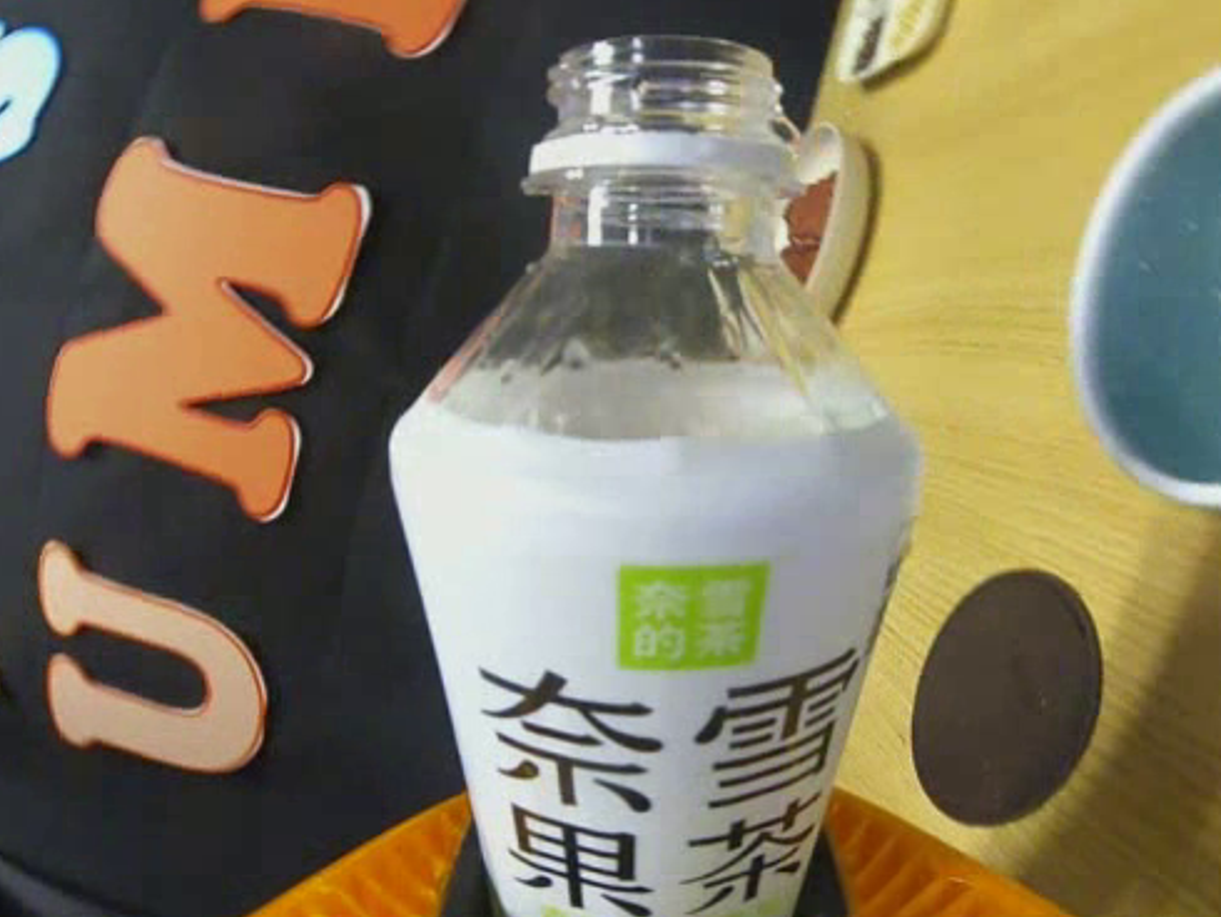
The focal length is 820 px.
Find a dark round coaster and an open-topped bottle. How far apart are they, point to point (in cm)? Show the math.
Dark round coaster: pixel (1007, 696), depth ≈ 28.5 cm
Open-topped bottle: pixel (651, 589), depth ≈ 7.5 cm
Difference across the image ≈ 17.3 cm
Depth difference = 28.5 - 7.5 = 21.0 cm
Distance = sqrt(difference across the image^2 + depth difference^2) = sqrt(17.3^2 + 21.0^2) = 27.2 cm
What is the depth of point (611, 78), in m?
0.08
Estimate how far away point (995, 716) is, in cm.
28.7
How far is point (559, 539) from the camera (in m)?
0.07
